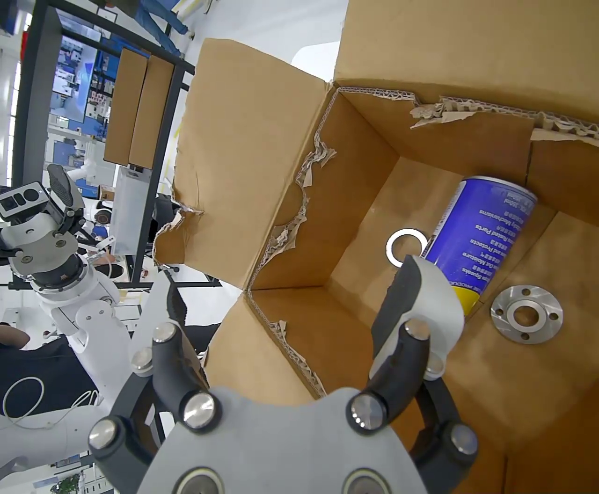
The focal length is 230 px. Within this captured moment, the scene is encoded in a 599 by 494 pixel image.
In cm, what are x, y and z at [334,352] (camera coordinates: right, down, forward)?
(4.0, 12.0, 24.4)

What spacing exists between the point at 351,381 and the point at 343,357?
0.091 feet

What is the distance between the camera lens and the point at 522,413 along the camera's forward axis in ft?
0.673

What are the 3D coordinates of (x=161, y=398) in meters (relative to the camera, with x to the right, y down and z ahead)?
(-0.038, 0.044, 0.062)

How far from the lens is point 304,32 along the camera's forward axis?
53.72 inches

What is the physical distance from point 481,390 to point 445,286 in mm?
249

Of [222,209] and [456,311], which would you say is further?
[222,209]

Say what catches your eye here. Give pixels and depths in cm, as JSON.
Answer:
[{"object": "can", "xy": [482, 233], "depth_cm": 19.9}]

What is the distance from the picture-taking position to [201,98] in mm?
219

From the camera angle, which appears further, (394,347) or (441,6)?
(441,6)

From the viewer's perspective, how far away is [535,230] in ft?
0.697

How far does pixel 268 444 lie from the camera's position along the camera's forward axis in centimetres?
5.0

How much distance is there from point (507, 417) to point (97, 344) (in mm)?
545

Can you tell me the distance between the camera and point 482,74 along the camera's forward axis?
0.386ft

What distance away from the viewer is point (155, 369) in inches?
2.66

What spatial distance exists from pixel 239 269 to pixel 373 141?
0.730ft

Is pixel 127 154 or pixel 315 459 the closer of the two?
pixel 315 459

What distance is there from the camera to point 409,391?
0.205 feet
